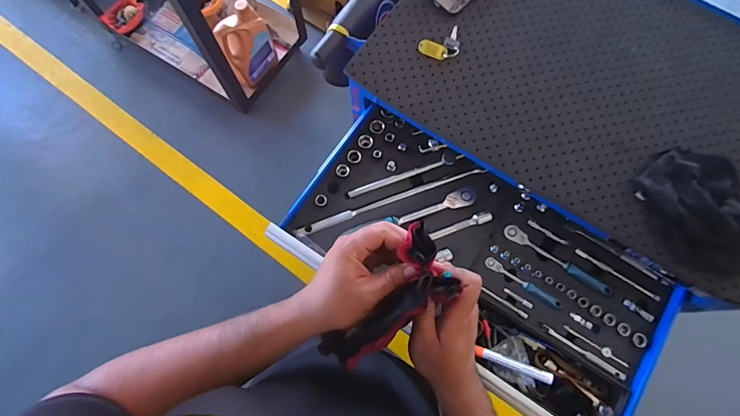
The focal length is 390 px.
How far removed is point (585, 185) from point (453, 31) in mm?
332

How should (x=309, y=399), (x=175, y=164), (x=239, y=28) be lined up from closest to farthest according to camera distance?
(x=309, y=399) → (x=239, y=28) → (x=175, y=164)

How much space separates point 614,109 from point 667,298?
1.033 feet

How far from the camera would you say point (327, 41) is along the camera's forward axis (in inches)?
27.78

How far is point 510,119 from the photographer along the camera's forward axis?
2.002ft

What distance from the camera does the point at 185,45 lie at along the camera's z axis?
1.856m

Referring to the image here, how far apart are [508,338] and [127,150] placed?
1.740 m

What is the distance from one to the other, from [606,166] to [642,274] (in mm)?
196

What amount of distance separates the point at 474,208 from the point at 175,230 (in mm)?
1472

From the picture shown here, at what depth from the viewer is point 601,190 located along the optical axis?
0.573m

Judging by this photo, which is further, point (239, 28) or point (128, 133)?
point (128, 133)

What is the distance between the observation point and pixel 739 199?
1.854ft

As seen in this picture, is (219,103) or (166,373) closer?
(166,373)

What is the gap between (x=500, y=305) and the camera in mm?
611

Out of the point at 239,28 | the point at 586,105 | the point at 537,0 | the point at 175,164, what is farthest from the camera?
the point at 175,164

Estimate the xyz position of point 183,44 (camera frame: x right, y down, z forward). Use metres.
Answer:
(-0.882, -0.771, 1.852)

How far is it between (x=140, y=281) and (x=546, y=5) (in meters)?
1.747

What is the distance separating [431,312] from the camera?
375 mm

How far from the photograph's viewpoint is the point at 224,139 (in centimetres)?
174.5

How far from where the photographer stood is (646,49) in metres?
0.647

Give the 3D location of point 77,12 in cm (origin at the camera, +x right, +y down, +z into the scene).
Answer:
(-145.5, -97.3, 195.6)

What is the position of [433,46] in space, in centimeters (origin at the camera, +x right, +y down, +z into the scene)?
(10.6, -26.6, 64.4)
